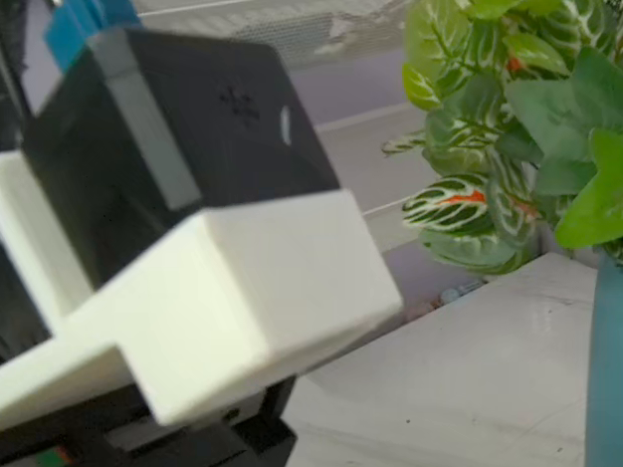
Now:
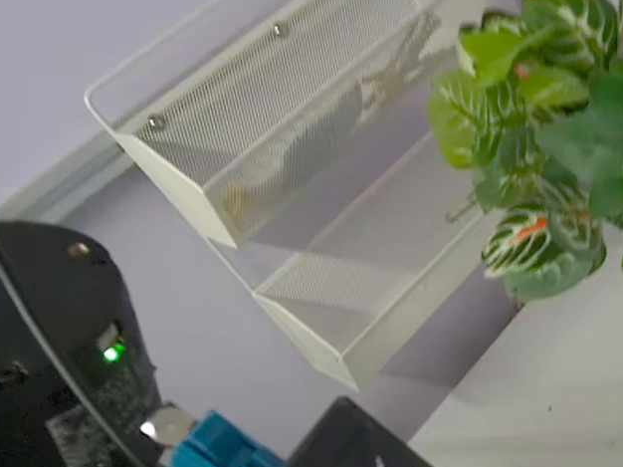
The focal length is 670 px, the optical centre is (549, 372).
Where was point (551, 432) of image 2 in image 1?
[402, 445]
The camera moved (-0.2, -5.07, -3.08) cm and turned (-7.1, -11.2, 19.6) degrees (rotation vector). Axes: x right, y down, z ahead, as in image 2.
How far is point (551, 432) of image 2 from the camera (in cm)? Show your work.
Match in image 1: (402, 445)
Lens distortion: small
Corrected for the turn = (402, 445) rotated by (7.1, 11.2, -19.6) degrees = (552, 384)
Disparity in y = 384 - 432 = -48 px
Pixels from centre = 384 - 372 = 12 px
Depth = (focal length * move down - pixels from centre * move ahead) / disparity = (670 * (-5.07) - 12 * (-3.08)) / (-48) = (-3396.9 - (-36.96)) / (-48) = -3359.94 / (-48) = 70.0 cm
